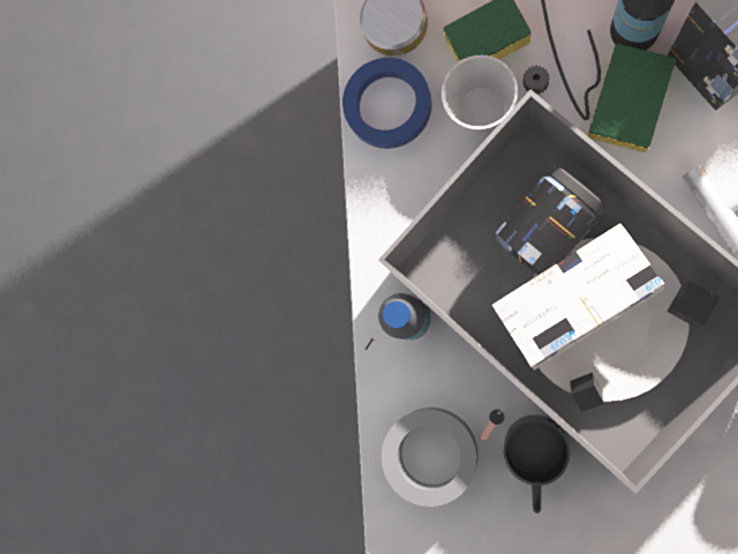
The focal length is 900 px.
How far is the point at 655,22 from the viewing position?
102.1cm

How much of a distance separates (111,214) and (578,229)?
123.0 cm

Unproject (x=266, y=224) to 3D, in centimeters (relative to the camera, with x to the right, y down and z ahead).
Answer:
(-21.6, -11.1, 189.3)

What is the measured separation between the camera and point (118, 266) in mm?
1937

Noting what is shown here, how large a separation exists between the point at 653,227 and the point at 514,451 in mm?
322

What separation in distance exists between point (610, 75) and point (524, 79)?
0.342ft

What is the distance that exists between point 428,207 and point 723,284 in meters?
0.372

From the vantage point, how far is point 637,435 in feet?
3.534

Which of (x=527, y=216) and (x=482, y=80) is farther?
(x=482, y=80)

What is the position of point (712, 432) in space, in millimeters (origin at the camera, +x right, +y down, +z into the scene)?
(409, 185, 1067)

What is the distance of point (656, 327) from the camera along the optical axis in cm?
107.5

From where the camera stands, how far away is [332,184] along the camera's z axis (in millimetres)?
1878

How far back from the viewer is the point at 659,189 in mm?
1101

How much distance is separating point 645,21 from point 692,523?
1.928ft

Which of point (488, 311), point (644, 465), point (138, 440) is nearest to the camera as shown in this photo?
point (644, 465)

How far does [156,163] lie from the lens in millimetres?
1944

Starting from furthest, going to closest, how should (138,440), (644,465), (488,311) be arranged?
(138,440) > (488,311) > (644,465)

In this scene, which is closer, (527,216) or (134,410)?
(527,216)

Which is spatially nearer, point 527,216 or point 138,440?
point 527,216

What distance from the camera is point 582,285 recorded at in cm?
100.4

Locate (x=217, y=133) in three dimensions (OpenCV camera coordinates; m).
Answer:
(-0.327, -0.309, 1.928)

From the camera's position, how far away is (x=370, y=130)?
44.86 inches

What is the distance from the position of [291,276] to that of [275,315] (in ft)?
0.291
